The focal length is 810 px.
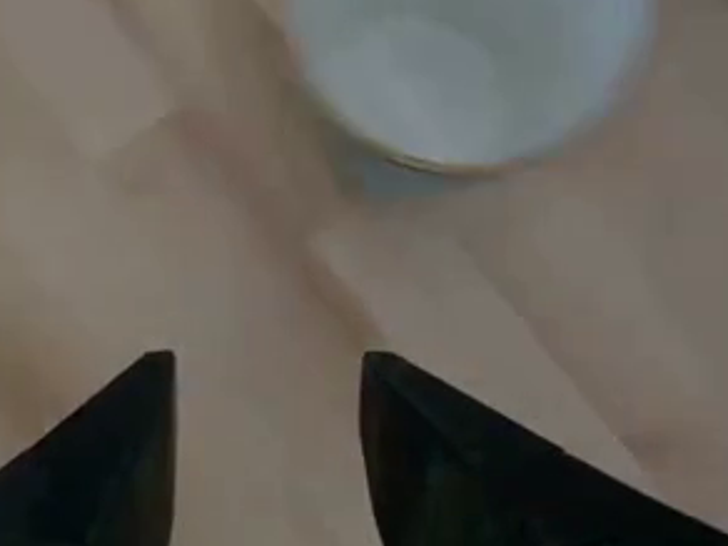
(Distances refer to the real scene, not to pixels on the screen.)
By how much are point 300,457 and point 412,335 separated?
2.62 inches

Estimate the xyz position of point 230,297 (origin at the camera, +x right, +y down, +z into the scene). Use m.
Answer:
(-0.056, 0.010, 0.330)

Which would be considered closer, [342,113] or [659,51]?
[342,113]

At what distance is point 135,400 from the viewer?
8.5 cm

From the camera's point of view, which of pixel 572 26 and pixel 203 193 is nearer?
pixel 572 26

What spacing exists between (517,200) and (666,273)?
0.064m

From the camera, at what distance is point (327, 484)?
1.073 ft

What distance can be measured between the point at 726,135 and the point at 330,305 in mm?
171

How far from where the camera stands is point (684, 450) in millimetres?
340

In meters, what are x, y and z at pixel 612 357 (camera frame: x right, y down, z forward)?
(0.094, 0.033, 0.341)

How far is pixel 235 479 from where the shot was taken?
0.324 metres

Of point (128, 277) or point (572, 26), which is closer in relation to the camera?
point (572, 26)

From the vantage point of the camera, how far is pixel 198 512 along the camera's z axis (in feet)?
1.054

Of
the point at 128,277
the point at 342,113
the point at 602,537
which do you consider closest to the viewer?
the point at 602,537

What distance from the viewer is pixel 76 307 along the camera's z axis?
1.061 ft

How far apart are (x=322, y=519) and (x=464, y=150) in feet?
0.568

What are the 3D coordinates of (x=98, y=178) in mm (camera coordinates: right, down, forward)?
(-113, -40, 329)

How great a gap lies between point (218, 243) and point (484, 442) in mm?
261

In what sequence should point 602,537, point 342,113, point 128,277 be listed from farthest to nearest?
point 128,277, point 342,113, point 602,537

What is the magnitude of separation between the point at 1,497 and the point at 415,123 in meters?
0.173

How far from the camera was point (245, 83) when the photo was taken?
337 mm

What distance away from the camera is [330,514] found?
32.6 centimetres

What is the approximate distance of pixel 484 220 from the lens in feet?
1.118
